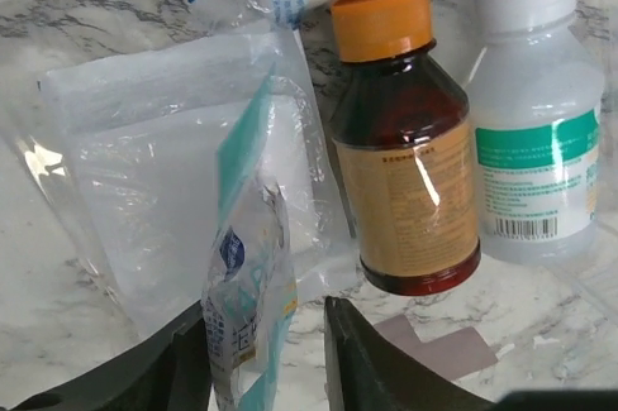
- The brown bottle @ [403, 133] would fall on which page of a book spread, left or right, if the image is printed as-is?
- Right
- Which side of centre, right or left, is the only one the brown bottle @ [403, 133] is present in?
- Right
